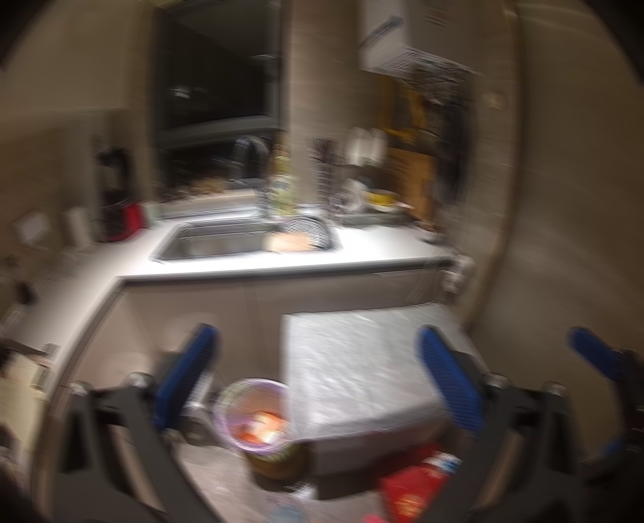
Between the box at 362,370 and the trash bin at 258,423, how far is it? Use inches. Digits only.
19.1
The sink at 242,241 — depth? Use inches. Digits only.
48.0
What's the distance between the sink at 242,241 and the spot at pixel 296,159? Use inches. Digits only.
19.7
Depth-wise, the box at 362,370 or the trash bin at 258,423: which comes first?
box
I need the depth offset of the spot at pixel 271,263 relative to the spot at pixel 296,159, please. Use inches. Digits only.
-14.3
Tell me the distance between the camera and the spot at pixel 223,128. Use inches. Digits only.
45.3
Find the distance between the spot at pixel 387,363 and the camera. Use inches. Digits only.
24.7
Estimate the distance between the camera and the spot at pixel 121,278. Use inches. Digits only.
28.1
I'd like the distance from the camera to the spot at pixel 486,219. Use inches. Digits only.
26.9
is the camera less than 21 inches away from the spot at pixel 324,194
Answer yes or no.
no
